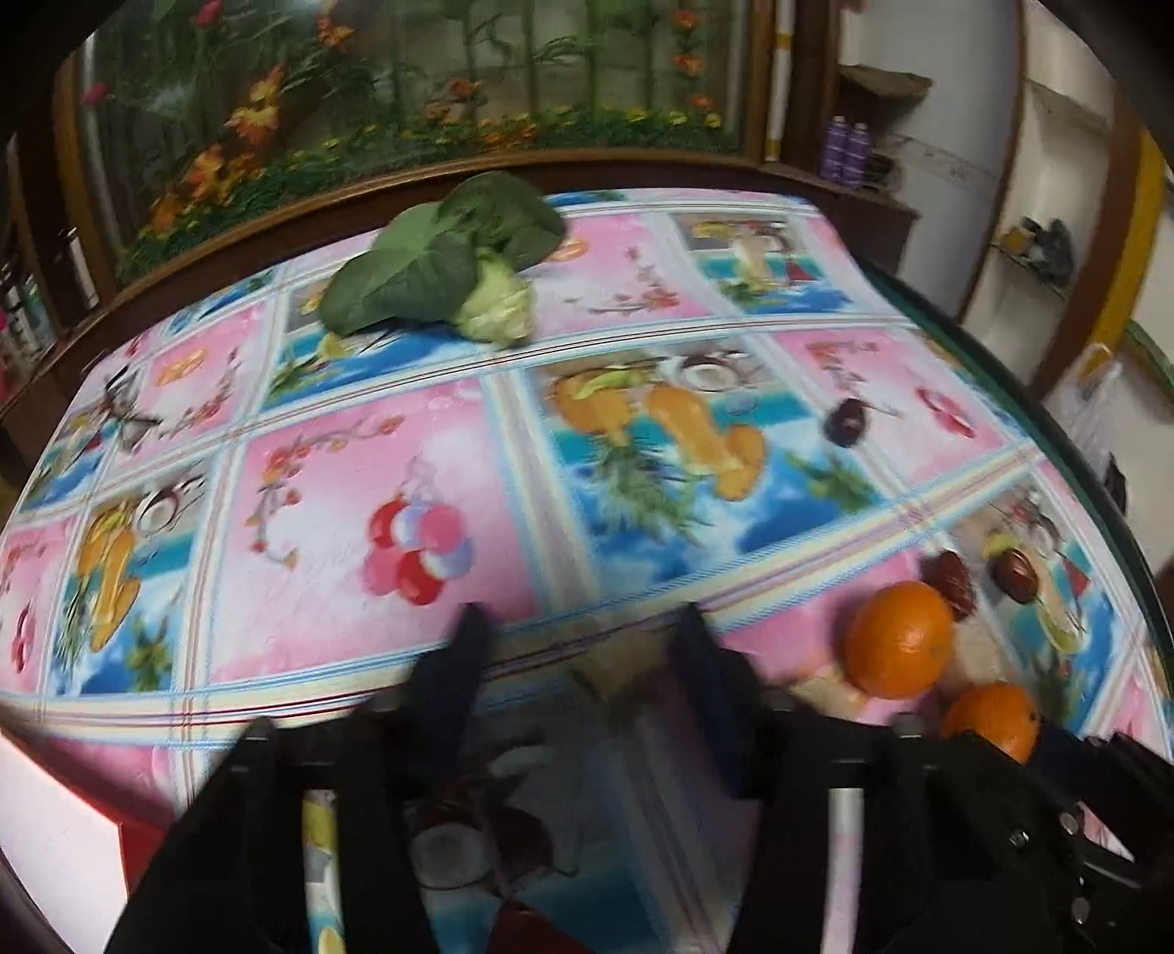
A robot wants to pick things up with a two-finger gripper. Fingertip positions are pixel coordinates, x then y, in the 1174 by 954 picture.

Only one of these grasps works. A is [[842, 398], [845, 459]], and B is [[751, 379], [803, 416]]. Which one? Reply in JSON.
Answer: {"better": "A", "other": "misses"}

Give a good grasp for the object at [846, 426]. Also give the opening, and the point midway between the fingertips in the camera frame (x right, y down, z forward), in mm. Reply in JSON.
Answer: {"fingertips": [[808, 407], [882, 450]], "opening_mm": 39, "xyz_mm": [117, -31, 175]}

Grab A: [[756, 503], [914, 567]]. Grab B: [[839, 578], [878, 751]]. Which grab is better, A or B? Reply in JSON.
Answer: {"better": "B", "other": "misses"}

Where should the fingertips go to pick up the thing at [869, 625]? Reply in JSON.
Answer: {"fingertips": [[838, 583], [923, 731]]}

